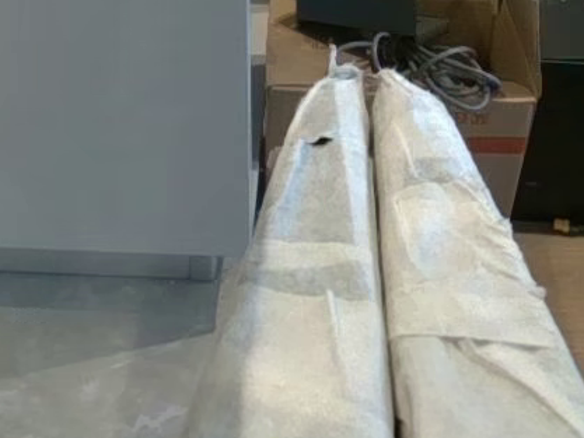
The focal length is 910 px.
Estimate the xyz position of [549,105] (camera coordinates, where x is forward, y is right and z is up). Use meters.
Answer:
(1.070, 0.310, 0.137)

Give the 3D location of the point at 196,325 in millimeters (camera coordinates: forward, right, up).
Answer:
(1047, -107, -121)

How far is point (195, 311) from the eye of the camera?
1.063m

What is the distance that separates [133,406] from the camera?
0.964m

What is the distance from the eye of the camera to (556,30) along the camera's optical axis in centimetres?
108.8

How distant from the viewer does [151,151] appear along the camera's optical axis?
0.890 meters

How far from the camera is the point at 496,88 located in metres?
0.996

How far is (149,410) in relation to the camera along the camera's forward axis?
95.8 centimetres

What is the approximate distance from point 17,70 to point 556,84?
60.9 centimetres

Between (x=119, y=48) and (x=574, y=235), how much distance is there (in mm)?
667

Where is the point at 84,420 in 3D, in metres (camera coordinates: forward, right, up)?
(0.947, -0.213, -0.207)

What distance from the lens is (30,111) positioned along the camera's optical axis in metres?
0.863

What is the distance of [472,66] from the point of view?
1.010 metres

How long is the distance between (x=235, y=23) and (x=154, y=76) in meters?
0.098

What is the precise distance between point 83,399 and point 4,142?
0.286 m

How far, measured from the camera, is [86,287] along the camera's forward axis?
1.092m
